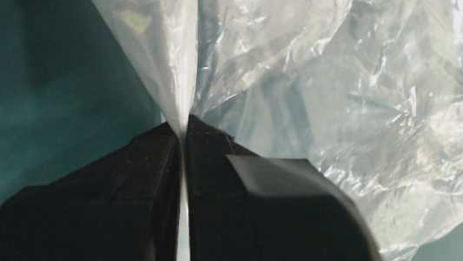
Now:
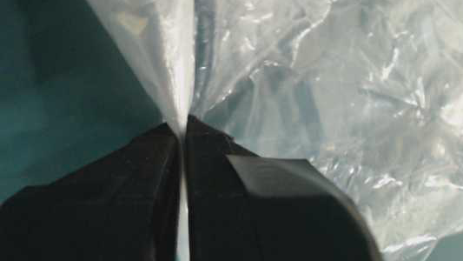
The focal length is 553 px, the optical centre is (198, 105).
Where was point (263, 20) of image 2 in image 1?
[258, 24]
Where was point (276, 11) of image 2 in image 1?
[271, 15]
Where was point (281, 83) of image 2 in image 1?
[273, 87]
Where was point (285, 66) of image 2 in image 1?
[277, 70]
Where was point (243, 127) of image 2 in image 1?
[235, 130]
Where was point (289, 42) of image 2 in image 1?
[282, 46]
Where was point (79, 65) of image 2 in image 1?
[76, 63]
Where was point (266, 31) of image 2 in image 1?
[260, 35]
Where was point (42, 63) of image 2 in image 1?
[39, 60]
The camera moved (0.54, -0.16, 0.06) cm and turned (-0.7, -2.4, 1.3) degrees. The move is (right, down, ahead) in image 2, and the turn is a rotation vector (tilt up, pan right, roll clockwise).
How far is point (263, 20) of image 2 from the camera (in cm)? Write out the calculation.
Same point in image 1: (258, 24)
Lens distortion: small
With the camera's turn undone = (258, 24) rotated by (0.7, 2.4, -1.3) degrees = (280, 15)
Shift in x = 280 - 263 = 17 px
Pixels from centre = 280 - 198 = 82 px
Depth = (focal length * move right - pixels from centre * move ahead) / shift = (553 * 0.54 - 82 * 0.06) / 17 = (298.62 - 4.92) / 17 = 293.7 / 17 = 17.3 cm
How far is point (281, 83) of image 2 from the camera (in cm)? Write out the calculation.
Same point in image 1: (273, 87)
Lens distortion: small
With the camera's turn undone = (273, 87) rotated by (0.7, 2.4, -1.3) degrees = (296, 78)
Shift in x = 296 - 281 = 15 px
Pixels from centre = 296 - 198 = 98 px
Depth = (focal length * move right - pixels from centre * move ahead) / shift = (553 * 0.54 - 98 * 0.06) / 15 = (298.62 - 5.88) / 15 = 292.74 / 15 = 19.5 cm
